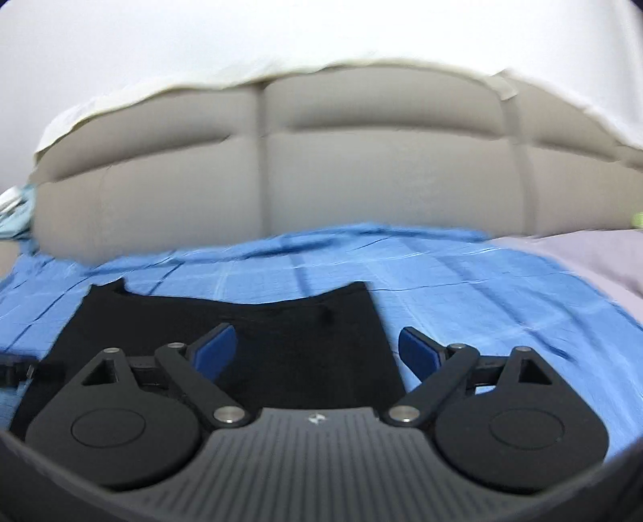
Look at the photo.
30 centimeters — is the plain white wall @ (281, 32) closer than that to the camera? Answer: no
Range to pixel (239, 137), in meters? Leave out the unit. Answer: 0.594
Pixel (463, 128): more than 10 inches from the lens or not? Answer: yes
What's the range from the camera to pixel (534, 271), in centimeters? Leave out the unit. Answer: 36.1
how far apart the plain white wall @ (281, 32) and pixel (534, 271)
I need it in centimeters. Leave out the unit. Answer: 73.2
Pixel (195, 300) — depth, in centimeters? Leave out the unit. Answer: 30.8
